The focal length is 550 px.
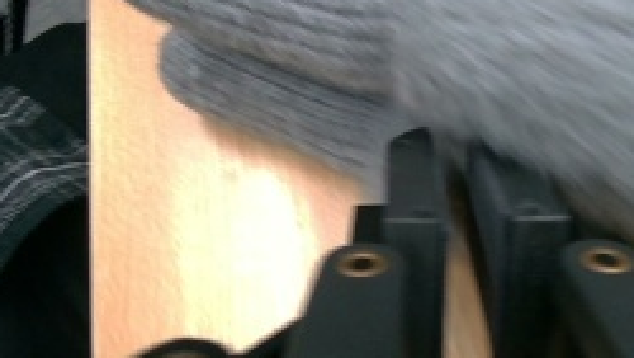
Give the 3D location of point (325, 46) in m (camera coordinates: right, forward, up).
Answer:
(0.002, 0.110, 0.027)

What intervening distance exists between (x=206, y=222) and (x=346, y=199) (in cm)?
4.1

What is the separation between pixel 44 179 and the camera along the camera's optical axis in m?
0.230

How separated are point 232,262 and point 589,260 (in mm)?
89

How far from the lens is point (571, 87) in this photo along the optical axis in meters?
0.075

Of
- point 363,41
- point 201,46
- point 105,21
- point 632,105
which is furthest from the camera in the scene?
point 105,21

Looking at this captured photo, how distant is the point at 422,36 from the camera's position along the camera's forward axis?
90 mm

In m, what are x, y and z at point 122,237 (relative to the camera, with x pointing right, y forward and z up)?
(-0.047, 0.147, -0.014)

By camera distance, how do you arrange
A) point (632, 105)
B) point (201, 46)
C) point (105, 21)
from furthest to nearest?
1. point (105, 21)
2. point (201, 46)
3. point (632, 105)

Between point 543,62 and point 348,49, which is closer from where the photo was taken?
point 543,62

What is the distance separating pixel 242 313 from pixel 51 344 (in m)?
0.131

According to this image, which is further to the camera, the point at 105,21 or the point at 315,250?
the point at 105,21

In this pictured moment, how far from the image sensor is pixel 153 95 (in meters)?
0.162

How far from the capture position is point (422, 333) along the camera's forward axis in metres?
0.078

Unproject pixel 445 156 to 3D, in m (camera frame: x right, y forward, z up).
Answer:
(0.024, 0.099, 0.004)

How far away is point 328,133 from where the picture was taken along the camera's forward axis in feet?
0.391

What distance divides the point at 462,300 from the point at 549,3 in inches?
2.04

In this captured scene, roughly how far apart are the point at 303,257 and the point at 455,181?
39 millimetres

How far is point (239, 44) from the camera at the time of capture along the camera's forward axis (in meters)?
0.122

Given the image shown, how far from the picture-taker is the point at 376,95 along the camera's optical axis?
113mm

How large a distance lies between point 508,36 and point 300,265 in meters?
0.067

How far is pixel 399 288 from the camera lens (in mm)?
64

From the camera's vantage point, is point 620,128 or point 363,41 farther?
point 363,41
